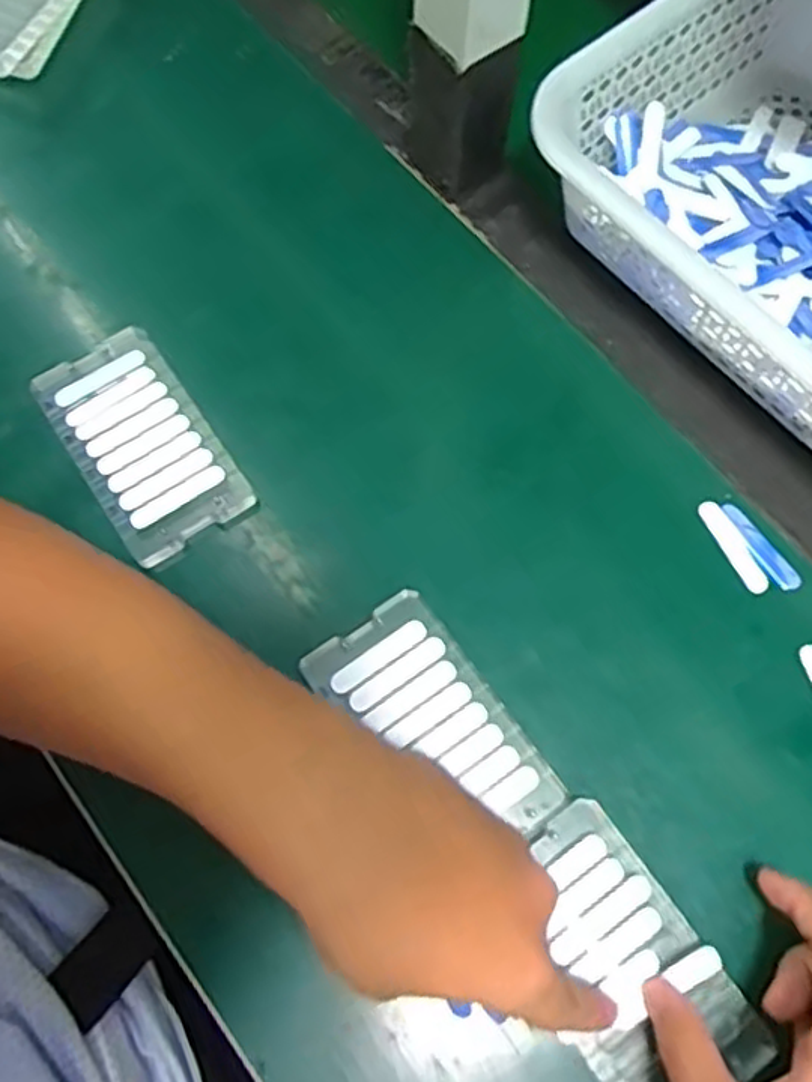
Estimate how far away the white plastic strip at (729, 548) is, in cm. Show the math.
Opposite edges: (703, 502), (764, 593)
Real span ≈ 5.5 cm
Span in the image = sqrt((764 - 703)^2 + (593 - 502)^2) = 110 px
Focal length ≈ 860 px
Depth = focal length * real span / span in the image = 860 * 5.5 / 110 = 43.0 cm
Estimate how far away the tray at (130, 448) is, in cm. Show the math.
Opposite edges: (59, 364), (176, 556)
Real span ≈ 11.7 cm
Span in the image = sqrt((176 - 59)^2 + (556 - 364)^2) = 225 px
Depth = focal length * real span / span in the image = 860 * 11.7 / 225 = 44.7 cm
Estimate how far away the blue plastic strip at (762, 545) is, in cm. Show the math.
Opposite edges: (725, 503), (795, 590)
Real span ≈ 5.6 cm
Span in the image = sqrt((795 - 725)^2 + (590 - 503)^2) = 112 px
Depth = focal length * real span / span in the image = 860 * 5.6 / 112 = 43.0 cm
